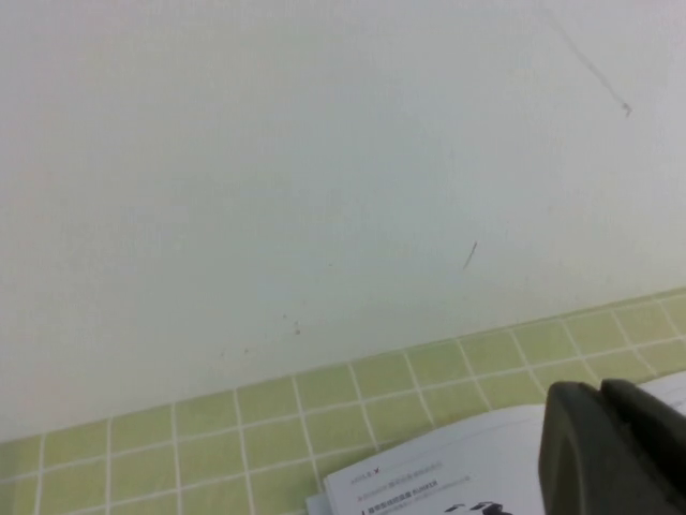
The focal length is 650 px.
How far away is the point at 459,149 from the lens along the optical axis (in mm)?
474

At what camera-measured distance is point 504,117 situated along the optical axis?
46.7 cm

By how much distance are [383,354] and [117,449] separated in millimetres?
243

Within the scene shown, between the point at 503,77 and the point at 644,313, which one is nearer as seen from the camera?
the point at 503,77

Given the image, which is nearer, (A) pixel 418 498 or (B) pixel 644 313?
(A) pixel 418 498

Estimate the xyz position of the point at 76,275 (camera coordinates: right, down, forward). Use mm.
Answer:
(-183, 6, 455)

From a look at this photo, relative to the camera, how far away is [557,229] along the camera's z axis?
0.548 m

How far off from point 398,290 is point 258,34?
0.817ft

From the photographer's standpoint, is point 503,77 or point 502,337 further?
point 502,337

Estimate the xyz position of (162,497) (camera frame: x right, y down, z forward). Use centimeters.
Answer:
(-13.3, 17.4, 49.1)

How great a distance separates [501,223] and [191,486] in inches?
12.61

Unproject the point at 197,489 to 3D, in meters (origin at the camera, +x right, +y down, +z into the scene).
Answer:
(-0.107, 0.170, 0.495)

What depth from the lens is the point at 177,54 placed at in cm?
37.8

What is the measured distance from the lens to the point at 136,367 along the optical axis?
0.529m

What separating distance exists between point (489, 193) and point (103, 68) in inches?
11.46

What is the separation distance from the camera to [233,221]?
0.462 metres

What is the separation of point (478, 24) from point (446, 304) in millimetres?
247

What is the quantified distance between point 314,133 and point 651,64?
0.243 m

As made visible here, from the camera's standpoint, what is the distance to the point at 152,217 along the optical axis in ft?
1.452

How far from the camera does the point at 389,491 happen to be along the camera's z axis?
1.517 feet

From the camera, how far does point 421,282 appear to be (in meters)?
0.552
